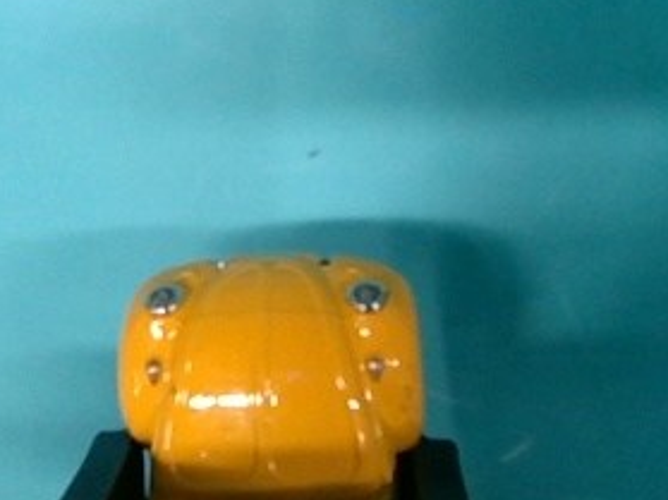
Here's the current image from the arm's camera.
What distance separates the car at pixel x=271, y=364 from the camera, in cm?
13.6 cm
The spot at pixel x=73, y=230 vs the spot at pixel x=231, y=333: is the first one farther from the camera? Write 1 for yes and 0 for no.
1
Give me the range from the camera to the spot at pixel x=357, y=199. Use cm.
19.0 cm
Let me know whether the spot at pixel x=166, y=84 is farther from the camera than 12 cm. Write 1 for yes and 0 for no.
1
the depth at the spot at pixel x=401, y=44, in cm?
18.0 cm
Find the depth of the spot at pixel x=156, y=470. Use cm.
13.7 cm
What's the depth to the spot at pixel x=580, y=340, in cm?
19.3 cm
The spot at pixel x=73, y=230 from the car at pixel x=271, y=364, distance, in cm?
8.1 cm
